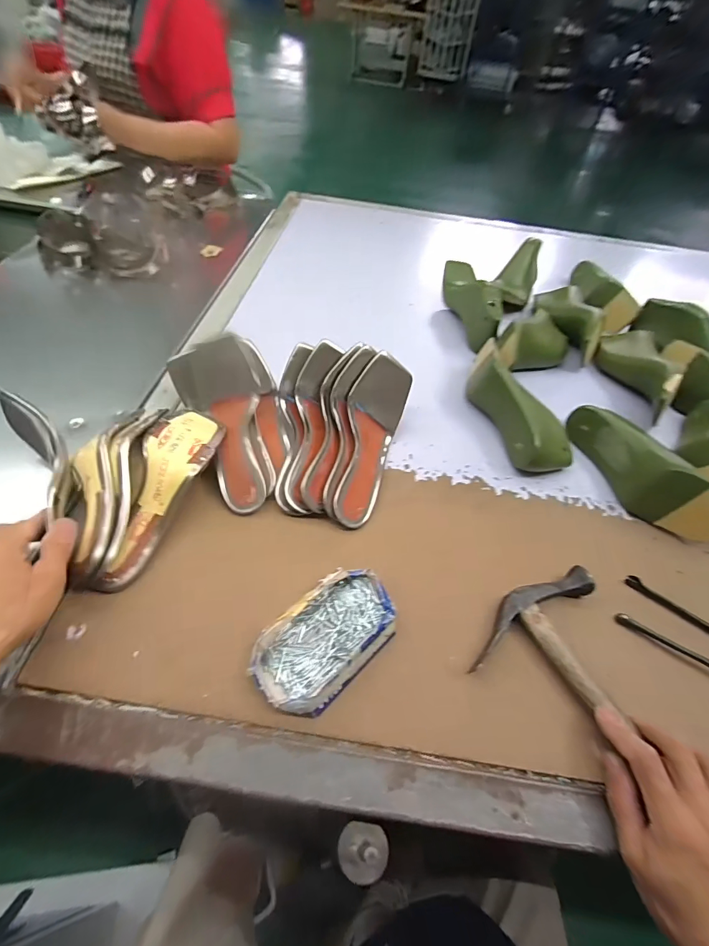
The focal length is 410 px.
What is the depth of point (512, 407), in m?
0.507
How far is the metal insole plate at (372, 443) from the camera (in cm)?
49.2
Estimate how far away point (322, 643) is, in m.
0.348
